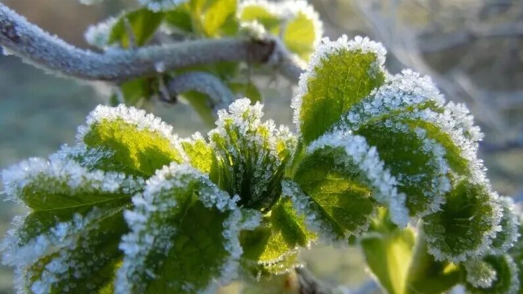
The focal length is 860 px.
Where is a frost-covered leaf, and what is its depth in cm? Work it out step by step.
Pixel: (422, 115)
Edges: (370, 94), (477, 141)
Apparent size = sqrt((477 - 370)^2 + (141 - 94)^2) = 117 px
True size ≈ 1.5 cm
Depth = focal length * true size / apparent size = 860 * 1.5 / 117 = 11.0 cm
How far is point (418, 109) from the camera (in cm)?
11.1
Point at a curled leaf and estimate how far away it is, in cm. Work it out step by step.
Pixel: (132, 139)
Edges: (86, 123), (184, 157)
Apparent size = sqrt((184 - 86)^2 + (157 - 123)^2) = 104 px
True size ≈ 1.4 cm
Depth = focal length * true size / apparent size = 860 * 1.4 / 104 = 11.6 cm
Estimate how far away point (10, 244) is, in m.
0.107
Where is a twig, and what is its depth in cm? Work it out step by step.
Pixel: (202, 87)
Edges: (171, 79), (234, 97)
Apparent size = sqrt((234 - 171)^2 + (97 - 79)^2) = 66 px
True size ≈ 1.3 cm
Depth = focal length * true size / apparent size = 860 * 1.3 / 66 = 16.9 cm
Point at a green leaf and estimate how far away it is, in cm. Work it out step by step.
Pixel: (344, 186)
Edges: (303, 156), (403, 226)
Apparent size = sqrt((403 - 303)^2 + (226 - 156)^2) = 122 px
True size ≈ 1.6 cm
Depth = focal length * true size / apparent size = 860 * 1.6 / 122 = 11.3 cm
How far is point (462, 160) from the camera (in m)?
0.111
